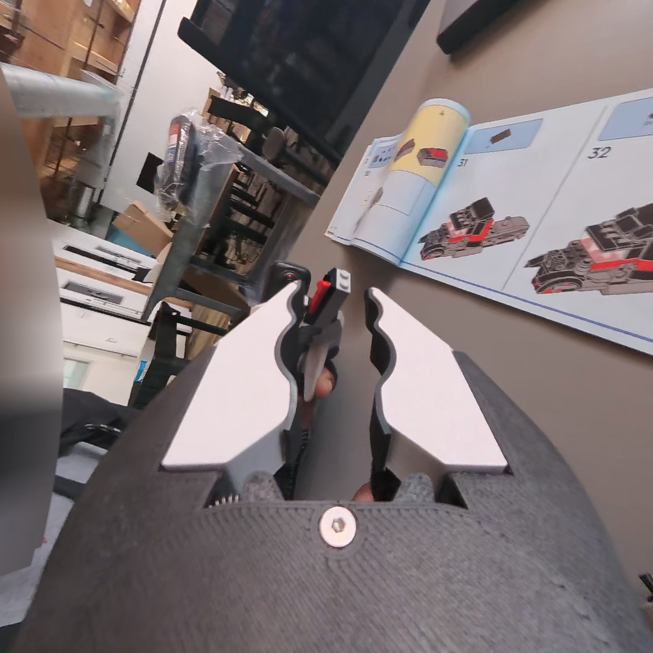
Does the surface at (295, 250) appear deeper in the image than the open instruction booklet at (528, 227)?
Yep
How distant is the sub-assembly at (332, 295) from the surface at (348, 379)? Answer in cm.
13.9 cm
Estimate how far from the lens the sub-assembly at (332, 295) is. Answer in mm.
156 mm
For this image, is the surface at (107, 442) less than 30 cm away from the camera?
Nope
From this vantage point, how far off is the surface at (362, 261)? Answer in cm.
31.7 cm
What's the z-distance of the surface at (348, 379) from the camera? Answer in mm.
278 mm
